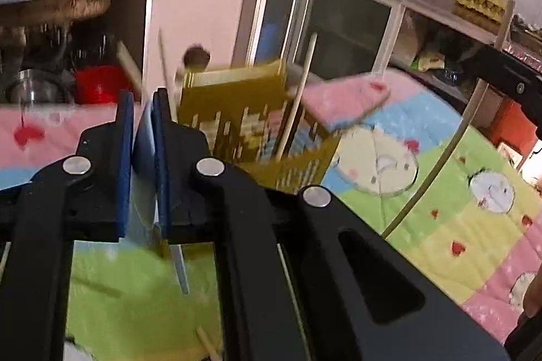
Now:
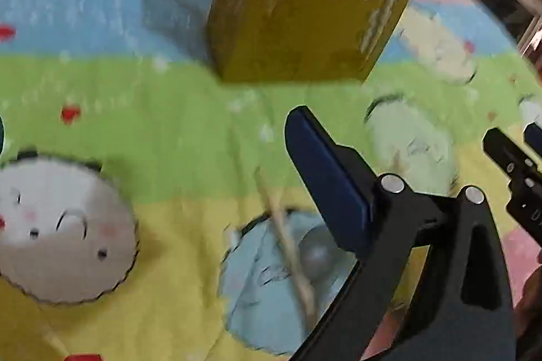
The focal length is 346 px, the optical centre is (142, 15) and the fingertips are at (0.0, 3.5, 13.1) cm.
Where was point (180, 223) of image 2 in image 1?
out of view
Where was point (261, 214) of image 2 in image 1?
[202, 359]
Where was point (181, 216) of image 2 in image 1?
out of view
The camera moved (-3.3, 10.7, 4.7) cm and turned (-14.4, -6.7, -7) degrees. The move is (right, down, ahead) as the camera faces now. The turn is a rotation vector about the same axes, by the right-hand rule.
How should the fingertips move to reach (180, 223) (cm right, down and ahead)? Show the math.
In image 1: out of view, so can't triangulate
Depth ≈ 17.4 cm
Right of the camera ≈ 2.2 cm
Down from the camera ≈ 12.1 cm
Offset = (right, down, depth) - fingertips = (2.2, 12.1, 17.4) - (0.0, 3.5, 13.1) = (2.2, 8.6, 4.3) cm
Between the fingers? no
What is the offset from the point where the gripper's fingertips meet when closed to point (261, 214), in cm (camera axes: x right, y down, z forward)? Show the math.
In image 1: (202, 359)
Lens distortion: too large to triangulate
Depth ≈ 17.8 cm
Right of the camera ≈ 7.4 cm
Down from the camera ≈ 12.3 cm
Offset = (right, down, depth) - fingertips = (7.4, 12.3, 17.8) - (0.0, 3.5, 13.1) = (7.4, 8.8, 4.7) cm
Between the fingers? no
